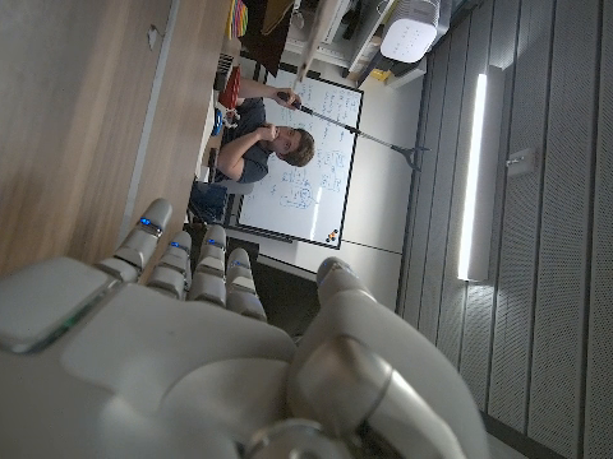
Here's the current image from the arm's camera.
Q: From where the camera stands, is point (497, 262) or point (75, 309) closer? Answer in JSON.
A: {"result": "point (75, 309)"}
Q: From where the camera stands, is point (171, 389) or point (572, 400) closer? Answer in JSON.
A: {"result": "point (171, 389)"}
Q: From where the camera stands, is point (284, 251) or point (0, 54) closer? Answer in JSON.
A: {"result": "point (0, 54)"}
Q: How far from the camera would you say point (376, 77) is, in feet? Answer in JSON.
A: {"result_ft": 8.7}
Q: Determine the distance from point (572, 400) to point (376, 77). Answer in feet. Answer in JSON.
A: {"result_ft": 7.7}
